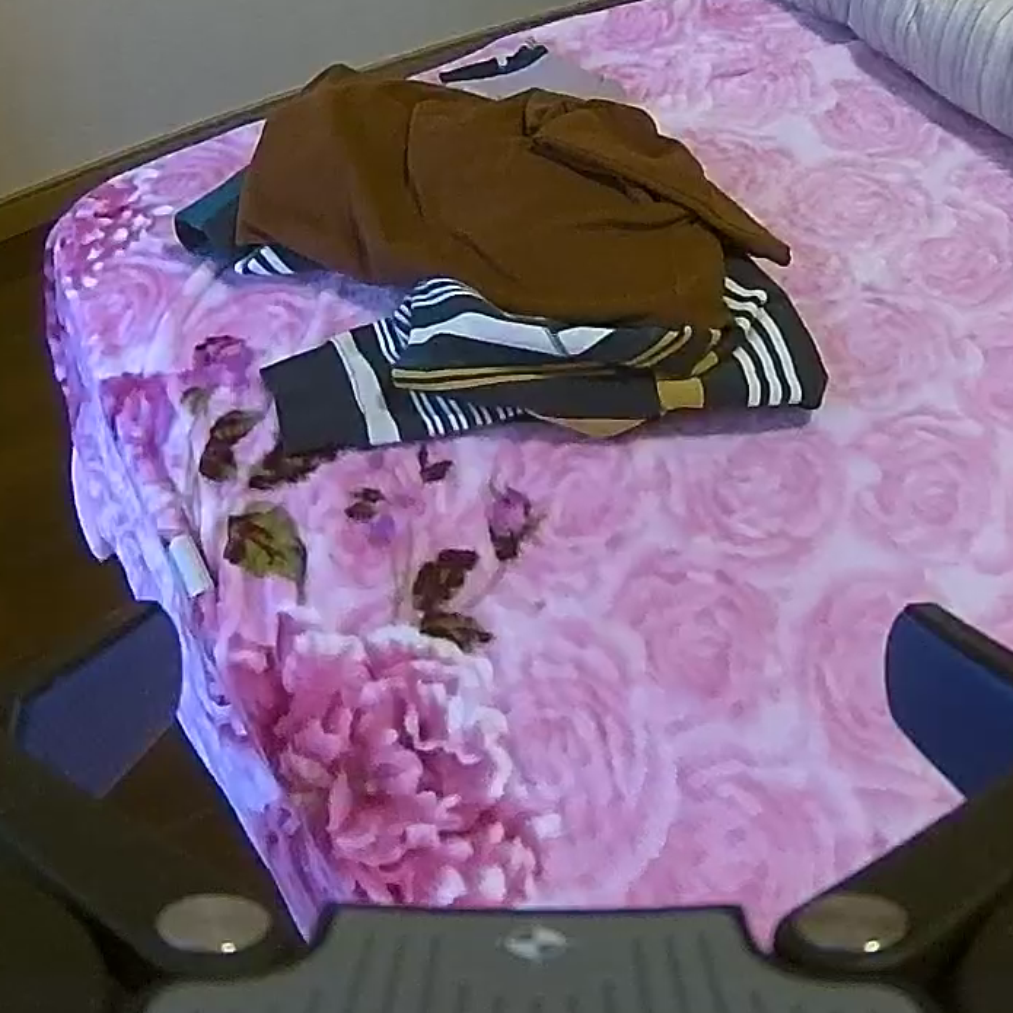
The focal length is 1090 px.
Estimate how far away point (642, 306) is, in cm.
72.8
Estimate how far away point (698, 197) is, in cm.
81.2
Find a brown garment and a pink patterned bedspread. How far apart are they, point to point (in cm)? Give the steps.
Brown garment: pixel (561, 209), depth ≈ 80.1 cm
Pink patterned bedspread: pixel (529, 662), depth ≈ 60.3 cm
Offset in the image plane ≈ 28.2 cm
Depth offset = 80.1 - 60.3 = 19.8 cm
Total distance = sqrt(offset in the image plane^2 + depth offset^2) = sqrt(28.2^2 + 19.8^2) = 34.5 cm
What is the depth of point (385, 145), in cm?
83.6
